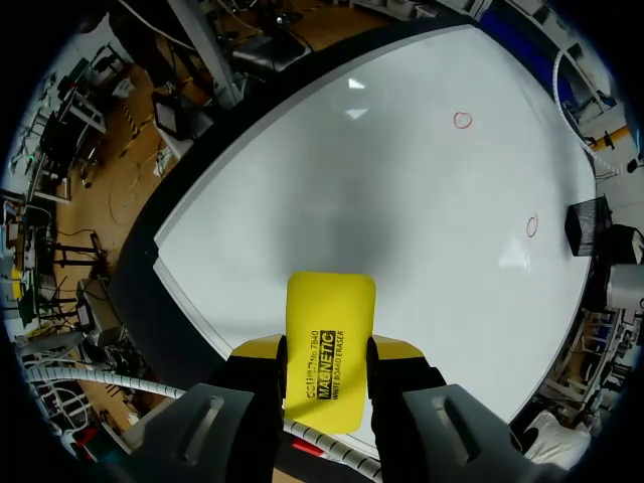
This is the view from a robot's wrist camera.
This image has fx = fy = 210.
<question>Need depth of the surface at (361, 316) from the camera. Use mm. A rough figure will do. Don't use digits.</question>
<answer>One hundred one millimetres</answer>
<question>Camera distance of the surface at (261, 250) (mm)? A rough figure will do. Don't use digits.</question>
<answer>One hundred eighty millimetres</answer>
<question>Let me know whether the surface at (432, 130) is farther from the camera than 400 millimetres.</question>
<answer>No</answer>
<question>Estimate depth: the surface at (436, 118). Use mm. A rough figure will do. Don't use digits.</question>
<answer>One hundred eighty-seven millimetres</answer>
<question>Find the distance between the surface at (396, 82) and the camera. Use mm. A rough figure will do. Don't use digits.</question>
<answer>One hundred ninety-one millimetres</answer>
